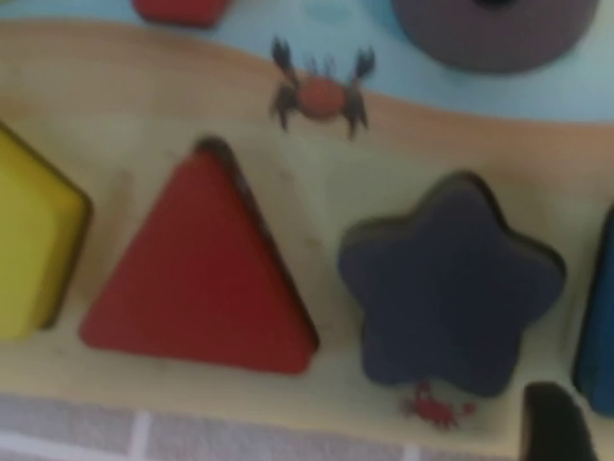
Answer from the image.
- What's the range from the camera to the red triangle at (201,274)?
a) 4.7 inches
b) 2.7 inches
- a) 4.7 inches
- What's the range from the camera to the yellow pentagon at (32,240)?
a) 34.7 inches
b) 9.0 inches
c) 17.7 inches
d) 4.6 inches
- d) 4.6 inches
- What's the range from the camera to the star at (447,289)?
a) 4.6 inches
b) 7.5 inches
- a) 4.6 inches
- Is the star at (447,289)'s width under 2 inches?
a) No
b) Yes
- b) Yes
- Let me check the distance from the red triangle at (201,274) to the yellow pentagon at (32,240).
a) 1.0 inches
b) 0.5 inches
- a) 1.0 inches
